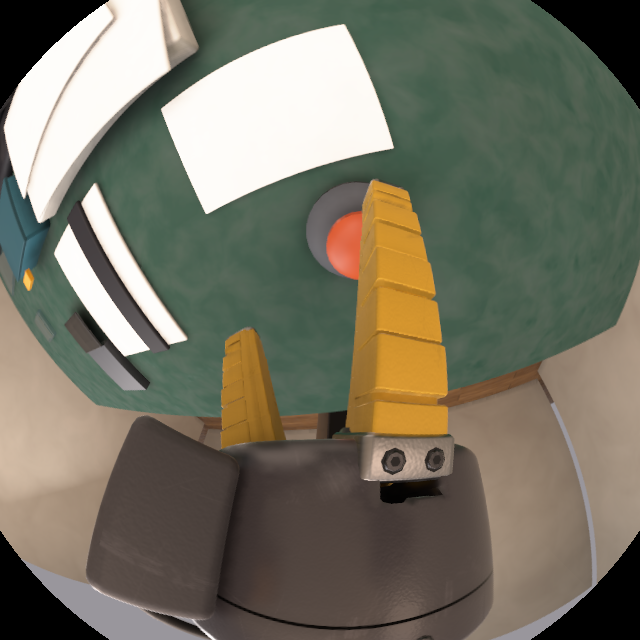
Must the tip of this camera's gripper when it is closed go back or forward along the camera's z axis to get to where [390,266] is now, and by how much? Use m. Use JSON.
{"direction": "back", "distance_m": 0.085}

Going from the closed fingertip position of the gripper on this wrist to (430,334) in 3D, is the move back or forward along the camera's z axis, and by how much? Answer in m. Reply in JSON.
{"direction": "back", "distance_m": 0.093}

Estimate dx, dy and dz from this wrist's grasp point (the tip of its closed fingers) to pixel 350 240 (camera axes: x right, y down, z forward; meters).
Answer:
(0.007, -0.050, 0.011)

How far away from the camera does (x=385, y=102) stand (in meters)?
0.121

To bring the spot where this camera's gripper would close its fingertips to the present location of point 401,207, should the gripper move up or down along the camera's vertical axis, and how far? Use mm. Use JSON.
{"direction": "up", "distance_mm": 37}

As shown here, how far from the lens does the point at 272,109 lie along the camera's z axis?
128 millimetres

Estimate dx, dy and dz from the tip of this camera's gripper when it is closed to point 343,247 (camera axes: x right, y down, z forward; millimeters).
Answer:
(2, -46, 15)

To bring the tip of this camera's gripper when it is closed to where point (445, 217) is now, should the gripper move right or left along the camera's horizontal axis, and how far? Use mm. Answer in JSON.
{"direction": "right", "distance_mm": 102}

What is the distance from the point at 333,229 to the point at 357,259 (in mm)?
28

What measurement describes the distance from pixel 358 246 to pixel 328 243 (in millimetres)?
21

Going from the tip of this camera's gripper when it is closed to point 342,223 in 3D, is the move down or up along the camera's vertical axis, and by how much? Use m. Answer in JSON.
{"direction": "up", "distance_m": 0.061}

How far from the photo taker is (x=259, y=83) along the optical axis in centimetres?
11.1

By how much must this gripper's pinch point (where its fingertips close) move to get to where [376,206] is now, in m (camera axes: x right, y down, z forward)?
(0.004, -0.033, -0.072)

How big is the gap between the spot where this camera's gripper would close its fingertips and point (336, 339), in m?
0.144

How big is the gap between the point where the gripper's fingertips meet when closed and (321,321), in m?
0.126

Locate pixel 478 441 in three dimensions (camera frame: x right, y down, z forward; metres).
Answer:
(1.298, 0.995, 1.393)

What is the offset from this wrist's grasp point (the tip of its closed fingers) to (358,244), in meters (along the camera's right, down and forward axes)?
(0.012, -0.048, 0.013)

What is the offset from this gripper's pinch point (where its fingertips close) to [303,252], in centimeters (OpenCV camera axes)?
(-3.0, -6.0, 7.3)

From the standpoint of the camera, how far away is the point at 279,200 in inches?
7.19

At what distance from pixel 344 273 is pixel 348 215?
0.044m
